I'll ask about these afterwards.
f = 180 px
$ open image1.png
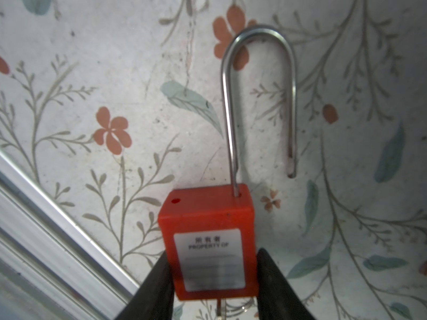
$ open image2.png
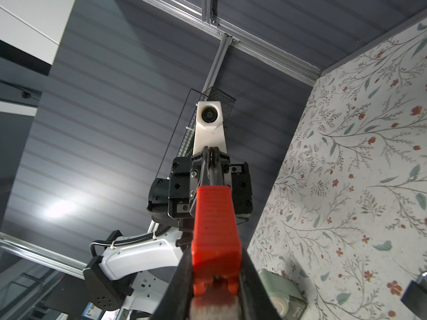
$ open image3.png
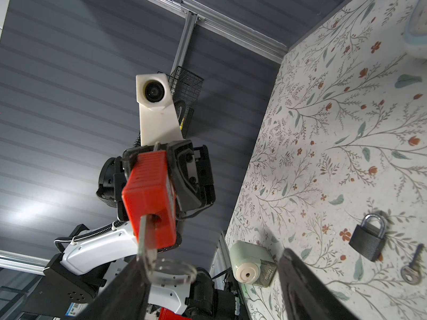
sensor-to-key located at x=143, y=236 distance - 8.4 centimetres
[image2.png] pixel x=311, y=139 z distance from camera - 54.9 centimetres
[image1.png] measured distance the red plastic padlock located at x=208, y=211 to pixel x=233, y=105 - 4.2 centimetres
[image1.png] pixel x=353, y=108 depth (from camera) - 7.3 centimetres
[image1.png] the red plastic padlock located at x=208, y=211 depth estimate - 7.1 centimetres
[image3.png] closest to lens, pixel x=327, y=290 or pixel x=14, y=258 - pixel x=327, y=290
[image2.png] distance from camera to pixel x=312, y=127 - 56.6 centimetres
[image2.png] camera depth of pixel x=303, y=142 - 58.6 centimetres
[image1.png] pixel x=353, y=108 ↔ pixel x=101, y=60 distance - 10.5 centimetres
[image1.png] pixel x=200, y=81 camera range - 7.3 centimetres
